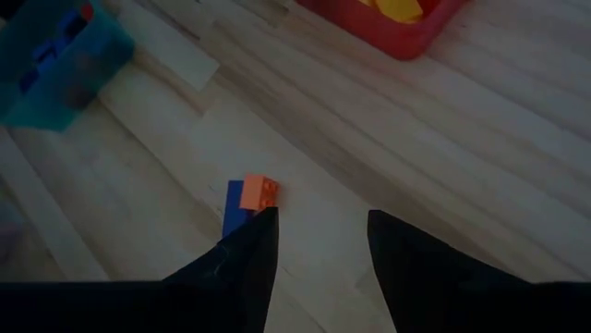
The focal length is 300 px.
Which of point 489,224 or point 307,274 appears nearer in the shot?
point 489,224

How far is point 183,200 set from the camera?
33.3 centimetres

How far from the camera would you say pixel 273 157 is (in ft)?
1.02

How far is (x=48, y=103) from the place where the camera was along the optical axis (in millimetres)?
373

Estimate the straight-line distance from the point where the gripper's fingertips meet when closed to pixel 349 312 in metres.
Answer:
0.18

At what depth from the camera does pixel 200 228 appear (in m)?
0.32

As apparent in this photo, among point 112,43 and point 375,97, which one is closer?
point 375,97

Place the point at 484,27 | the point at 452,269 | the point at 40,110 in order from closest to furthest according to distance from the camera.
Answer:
1. the point at 452,269
2. the point at 484,27
3. the point at 40,110

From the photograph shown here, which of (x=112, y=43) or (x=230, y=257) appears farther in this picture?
(x=112, y=43)

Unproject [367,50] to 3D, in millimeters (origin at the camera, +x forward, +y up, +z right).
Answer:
(303, 119, 70)

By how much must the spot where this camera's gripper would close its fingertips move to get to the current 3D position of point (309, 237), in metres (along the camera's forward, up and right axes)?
(0.173, -0.046, 0.001)

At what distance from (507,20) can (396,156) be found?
15.7 cm

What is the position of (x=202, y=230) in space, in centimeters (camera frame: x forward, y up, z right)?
(31.7, -6.6, -10.0)

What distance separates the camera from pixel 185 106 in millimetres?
358

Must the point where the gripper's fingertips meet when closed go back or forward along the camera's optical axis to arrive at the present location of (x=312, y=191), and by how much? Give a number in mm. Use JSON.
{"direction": "forward", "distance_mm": 181}

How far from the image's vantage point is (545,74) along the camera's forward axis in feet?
0.82

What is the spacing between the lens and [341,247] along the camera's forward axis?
0.27 metres

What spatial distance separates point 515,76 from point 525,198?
0.344 feet

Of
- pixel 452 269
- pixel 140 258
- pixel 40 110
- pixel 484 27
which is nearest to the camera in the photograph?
pixel 452 269

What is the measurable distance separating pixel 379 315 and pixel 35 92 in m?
0.45

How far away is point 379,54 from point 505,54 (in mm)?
108

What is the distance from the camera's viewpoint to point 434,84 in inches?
10.83

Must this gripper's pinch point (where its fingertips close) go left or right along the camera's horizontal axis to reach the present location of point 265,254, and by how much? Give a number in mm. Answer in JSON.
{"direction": "left", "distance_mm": 19}

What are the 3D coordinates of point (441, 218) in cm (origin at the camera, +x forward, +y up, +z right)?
(25.1, -4.2, 12.0)

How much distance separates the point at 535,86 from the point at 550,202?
9.7 centimetres

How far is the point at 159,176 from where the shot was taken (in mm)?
349

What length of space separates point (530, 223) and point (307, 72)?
24.0cm
